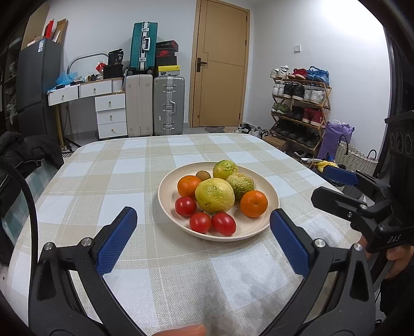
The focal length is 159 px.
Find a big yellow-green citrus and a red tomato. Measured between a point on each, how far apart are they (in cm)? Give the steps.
Big yellow-green citrus: at (215, 195), depth ~ 24.2 cm
Red tomato: at (185, 206), depth ~ 25.1 cm
Gap in the image plane ~ 5.1 cm
Depth gap = 25.1 - 24.2 = 0.9 cm
Total distance = sqrt(gap in the image plane**2 + depth gap**2) = sqrt(5.1**2 + 0.9**2) = 5.2 cm
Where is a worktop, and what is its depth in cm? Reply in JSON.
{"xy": [109, 165], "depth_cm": 40.4}
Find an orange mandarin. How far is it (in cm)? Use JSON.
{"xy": [188, 185], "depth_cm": 28.4}
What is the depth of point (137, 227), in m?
0.231
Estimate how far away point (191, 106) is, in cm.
225.5
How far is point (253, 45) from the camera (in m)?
2.155
